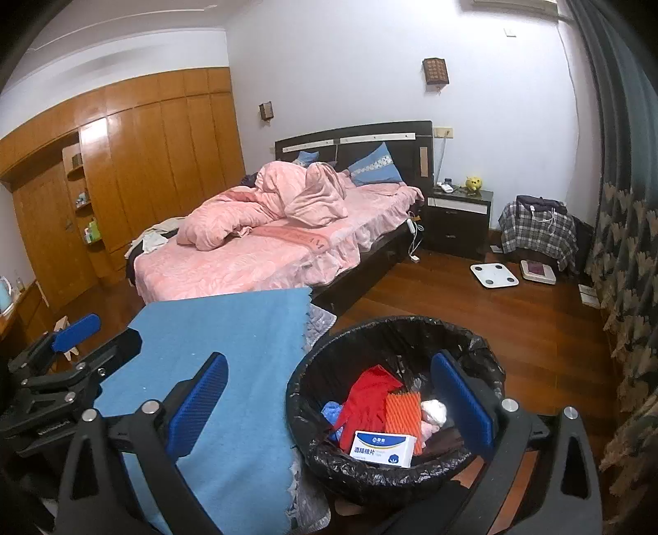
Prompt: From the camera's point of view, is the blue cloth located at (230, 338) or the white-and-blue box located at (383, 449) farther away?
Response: The blue cloth

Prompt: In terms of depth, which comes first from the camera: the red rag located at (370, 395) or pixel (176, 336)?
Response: The red rag located at (370, 395)

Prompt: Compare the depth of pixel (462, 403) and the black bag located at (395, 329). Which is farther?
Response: The black bag located at (395, 329)

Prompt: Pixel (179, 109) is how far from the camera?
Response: 235.6 cm

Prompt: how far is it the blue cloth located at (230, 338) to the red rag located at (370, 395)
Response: 32.5 cm

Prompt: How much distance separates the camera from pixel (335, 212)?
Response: 131.4 cm

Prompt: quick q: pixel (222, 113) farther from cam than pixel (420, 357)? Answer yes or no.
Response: Yes

